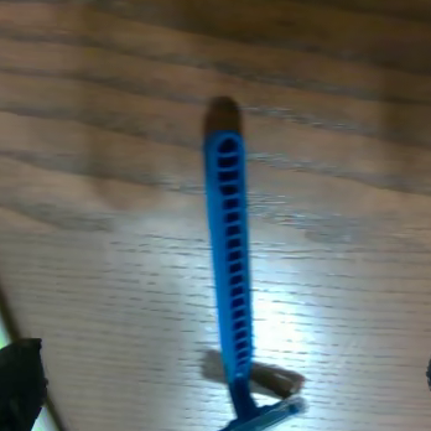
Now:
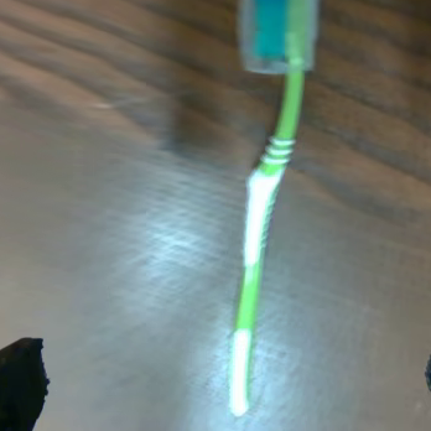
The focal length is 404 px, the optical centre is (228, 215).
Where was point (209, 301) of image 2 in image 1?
out of view
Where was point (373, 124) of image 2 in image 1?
[42, 133]
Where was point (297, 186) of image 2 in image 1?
[1, 220]
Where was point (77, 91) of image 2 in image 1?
out of view
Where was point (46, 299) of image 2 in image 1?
out of view
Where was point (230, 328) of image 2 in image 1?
hidden
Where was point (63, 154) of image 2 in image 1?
out of view
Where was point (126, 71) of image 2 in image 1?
out of view
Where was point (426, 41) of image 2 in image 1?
[50, 23]
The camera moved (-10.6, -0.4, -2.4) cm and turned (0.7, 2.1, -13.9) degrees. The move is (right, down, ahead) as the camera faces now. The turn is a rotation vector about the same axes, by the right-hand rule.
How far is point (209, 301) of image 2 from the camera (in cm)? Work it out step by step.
Same point in image 1: out of view, so can't triangulate
Depth ≈ 17.6 cm
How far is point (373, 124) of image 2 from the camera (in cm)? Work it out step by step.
Same point in image 1: (42, 133)
Lens distortion: small
With the camera's turn undone = (42, 133) rotated by (-0.7, -2.1, 13.9) degrees = (50, 92)
Disparity in x = 50 - 373 = -323 px
Pixels from centre = 50 - 228 = -178 px
Depth = (focal length * move right - pixels from centre * move ahead) / disparity = (404 * (-10.6) - (-178) * (-2.4)) / (-323) = (-4282.4 - 427.2) / (-323) = -4709.6 / (-323) = 14.6 cm
